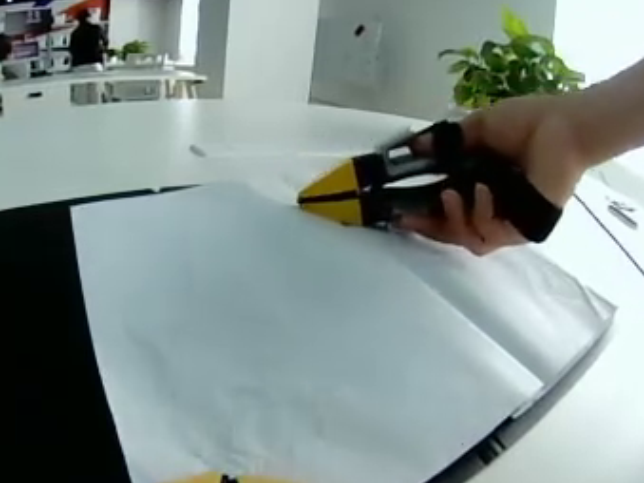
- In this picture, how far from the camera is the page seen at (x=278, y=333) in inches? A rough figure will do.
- 7 in.
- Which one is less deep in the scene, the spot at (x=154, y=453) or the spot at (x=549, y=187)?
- The spot at (x=154, y=453).
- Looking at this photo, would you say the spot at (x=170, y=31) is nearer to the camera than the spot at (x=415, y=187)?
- No.
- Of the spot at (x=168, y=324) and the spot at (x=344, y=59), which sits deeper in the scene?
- The spot at (x=344, y=59).
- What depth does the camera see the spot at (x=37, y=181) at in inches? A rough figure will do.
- 13 in.
